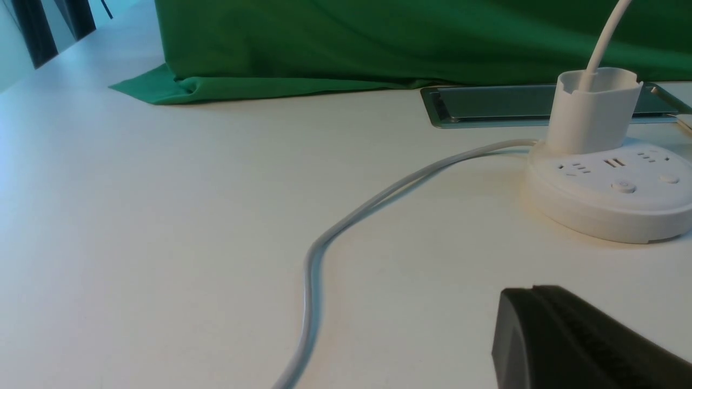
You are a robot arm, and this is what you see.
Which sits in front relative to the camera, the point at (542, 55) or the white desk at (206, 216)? white desk at (206, 216)
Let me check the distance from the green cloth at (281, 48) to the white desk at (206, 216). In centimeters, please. 26.3
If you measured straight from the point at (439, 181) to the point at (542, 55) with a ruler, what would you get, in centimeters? 27.2
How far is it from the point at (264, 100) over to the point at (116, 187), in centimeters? 21.2
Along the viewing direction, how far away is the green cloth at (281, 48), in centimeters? 57.1
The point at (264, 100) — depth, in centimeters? 58.4
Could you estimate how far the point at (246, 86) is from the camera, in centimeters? 58.0
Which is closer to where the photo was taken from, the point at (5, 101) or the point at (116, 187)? point at (116, 187)
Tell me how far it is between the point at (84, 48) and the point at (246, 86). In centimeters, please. 37.0
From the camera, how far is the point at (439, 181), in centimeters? 42.5
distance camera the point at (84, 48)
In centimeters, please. 77.5
